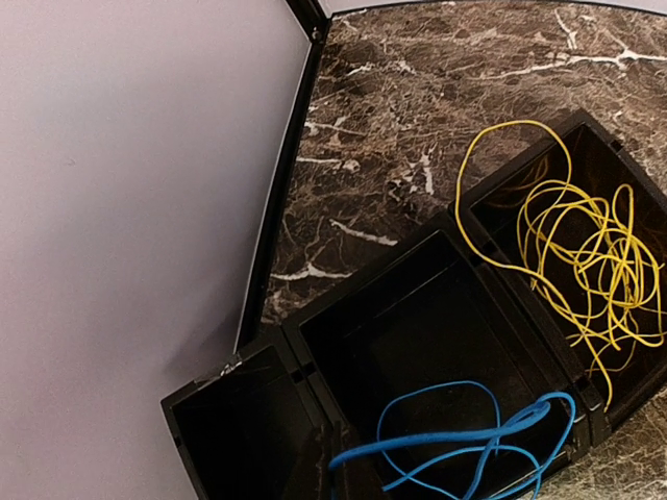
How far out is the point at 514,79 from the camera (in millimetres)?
283

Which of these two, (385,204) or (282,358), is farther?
(385,204)

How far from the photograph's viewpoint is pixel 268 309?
1.020ft

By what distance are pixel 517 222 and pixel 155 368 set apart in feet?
1.020

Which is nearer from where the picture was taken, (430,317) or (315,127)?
(430,317)

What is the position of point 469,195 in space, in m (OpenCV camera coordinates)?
(0.082, -0.032, 0.191)

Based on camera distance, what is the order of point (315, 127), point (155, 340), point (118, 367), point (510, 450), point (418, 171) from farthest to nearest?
point (315, 127), point (418, 171), point (155, 340), point (118, 367), point (510, 450)

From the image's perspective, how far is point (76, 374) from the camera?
197 millimetres

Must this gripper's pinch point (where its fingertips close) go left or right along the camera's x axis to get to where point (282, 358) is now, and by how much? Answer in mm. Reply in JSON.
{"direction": "left", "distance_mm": 28}

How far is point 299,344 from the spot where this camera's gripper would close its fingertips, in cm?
11.4

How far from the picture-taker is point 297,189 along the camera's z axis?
13.28 inches

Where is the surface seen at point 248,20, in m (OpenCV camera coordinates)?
(-0.086, -0.259, 0.337)

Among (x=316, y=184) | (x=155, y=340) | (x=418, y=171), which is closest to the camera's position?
(x=155, y=340)

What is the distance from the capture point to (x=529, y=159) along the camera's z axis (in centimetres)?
18.2

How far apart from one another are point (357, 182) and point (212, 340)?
0.671 ft

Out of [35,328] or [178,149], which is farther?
[178,149]

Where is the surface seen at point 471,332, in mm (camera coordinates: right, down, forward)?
(106, 59, 240)

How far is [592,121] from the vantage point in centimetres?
17.1

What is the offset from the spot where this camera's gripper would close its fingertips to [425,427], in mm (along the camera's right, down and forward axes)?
(71, 74, 139)

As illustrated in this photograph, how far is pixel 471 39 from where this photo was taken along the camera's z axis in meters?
0.313

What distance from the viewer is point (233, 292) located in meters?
0.362

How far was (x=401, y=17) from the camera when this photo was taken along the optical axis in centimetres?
35.9

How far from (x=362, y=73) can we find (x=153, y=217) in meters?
0.258

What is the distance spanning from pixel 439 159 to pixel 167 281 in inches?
9.95

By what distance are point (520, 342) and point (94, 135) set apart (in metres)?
0.291

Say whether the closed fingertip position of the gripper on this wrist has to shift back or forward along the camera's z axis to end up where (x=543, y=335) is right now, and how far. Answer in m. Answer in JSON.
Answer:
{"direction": "forward", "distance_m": 0.062}

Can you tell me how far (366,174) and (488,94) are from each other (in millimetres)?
142
